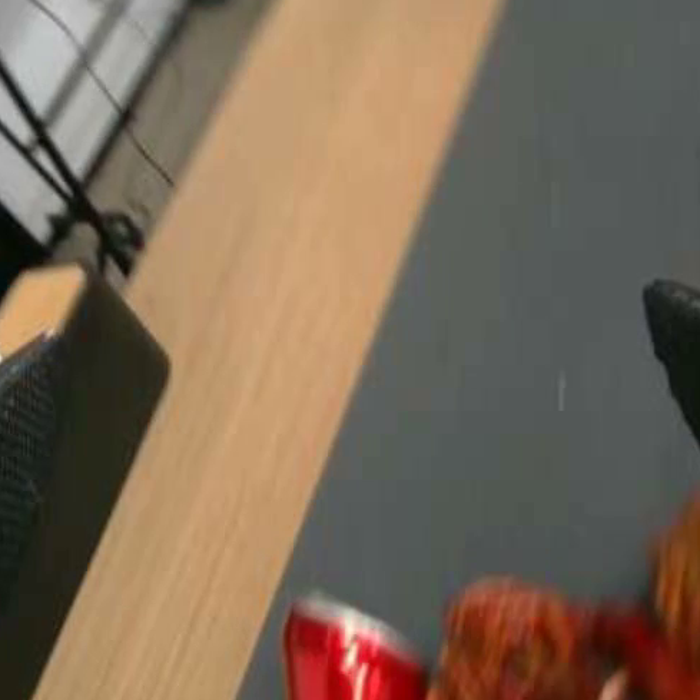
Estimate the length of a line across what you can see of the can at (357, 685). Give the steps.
Physical size ≈ 5.0 cm
Edge pixels: (286, 686), (429, 684)
Size in the image = √((429 - 286)² + (686 - 684)²) = 143 px
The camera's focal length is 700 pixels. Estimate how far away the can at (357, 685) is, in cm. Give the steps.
Distance from the camera = focal length · physical size / size in the image = 700 · 5.0 / 143 = 24.5 cm
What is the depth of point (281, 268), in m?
0.445
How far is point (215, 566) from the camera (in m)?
0.362
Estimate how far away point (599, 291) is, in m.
0.298
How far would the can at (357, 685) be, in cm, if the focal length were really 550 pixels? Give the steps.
Distance from the camera = focal length · physical size / size in the image = 550 · 5.0 / 143 = 19.2 cm
